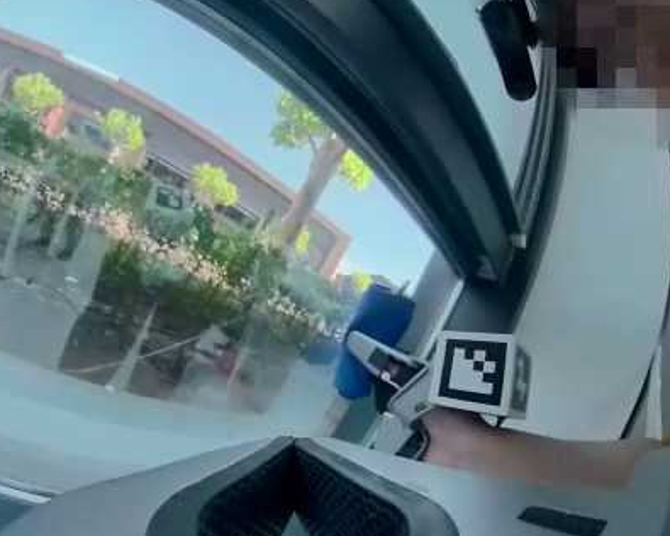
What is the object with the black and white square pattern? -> It is a white cube with a printed marker on it.
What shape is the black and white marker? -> The marker is square.
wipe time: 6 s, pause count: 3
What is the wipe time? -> The wipe time is 6 s.
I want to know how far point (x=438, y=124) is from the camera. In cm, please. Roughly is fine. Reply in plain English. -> 26 cm from the camera.
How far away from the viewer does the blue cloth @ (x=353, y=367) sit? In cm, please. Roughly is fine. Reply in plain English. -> Looks like 30 cm.
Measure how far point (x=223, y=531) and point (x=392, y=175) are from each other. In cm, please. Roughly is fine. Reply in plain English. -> Roughly 37 cm.
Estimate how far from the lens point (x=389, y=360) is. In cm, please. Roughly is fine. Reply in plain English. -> 26 cm, roughly.
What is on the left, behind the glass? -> It is an outdoor view with plants, trees and a building.
